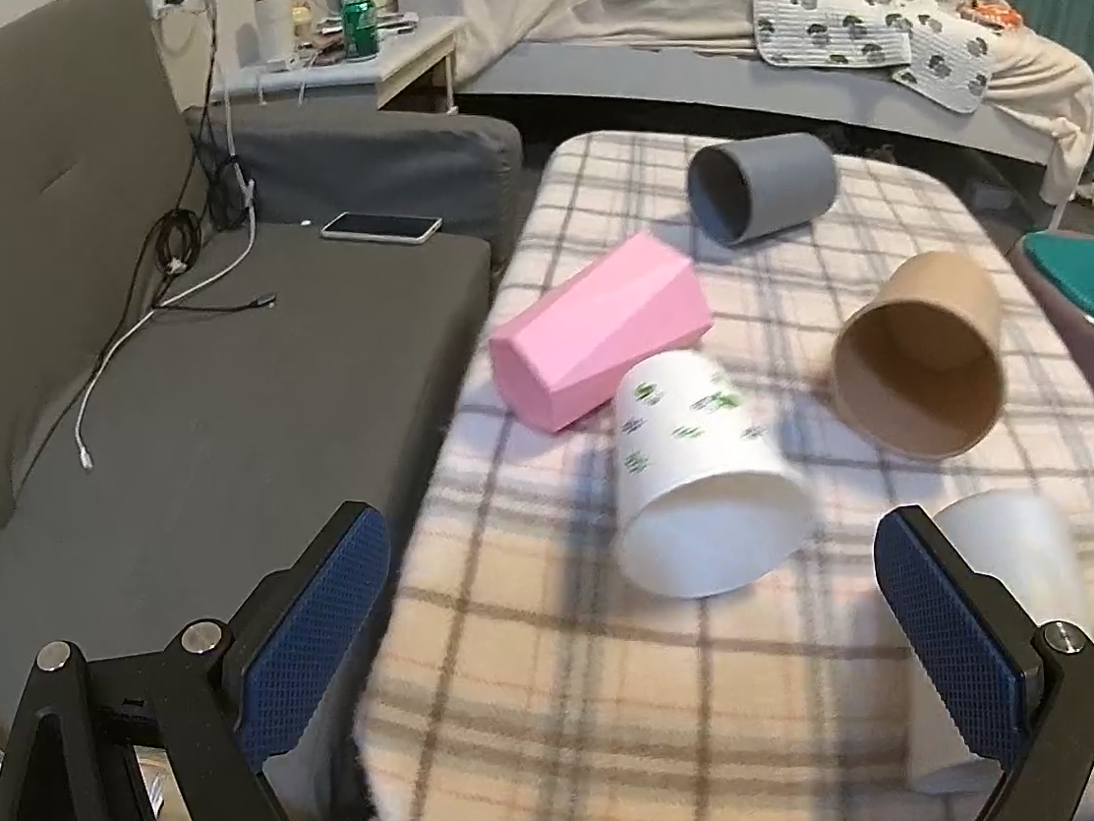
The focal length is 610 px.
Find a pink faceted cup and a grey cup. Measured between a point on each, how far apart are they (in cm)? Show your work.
Pink faceted cup: pixel (604, 330), depth ≈ 26.6 cm
Grey cup: pixel (761, 185), depth ≈ 38.6 cm
Gap in the image plane ≈ 13.9 cm
Depth gap = 38.6 − 26.6 = 12.0 cm
Total distance = √(gap in the image plane² + depth gap²) = √(13.9² + 12.0²) = 18.4 cm
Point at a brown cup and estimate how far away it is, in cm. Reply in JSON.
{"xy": [928, 355], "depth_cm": 32.5}
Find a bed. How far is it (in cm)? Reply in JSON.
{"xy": [702, 30], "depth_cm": 133.0}
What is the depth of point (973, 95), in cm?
131.5
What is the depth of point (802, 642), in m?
0.206
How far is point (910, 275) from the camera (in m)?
0.284
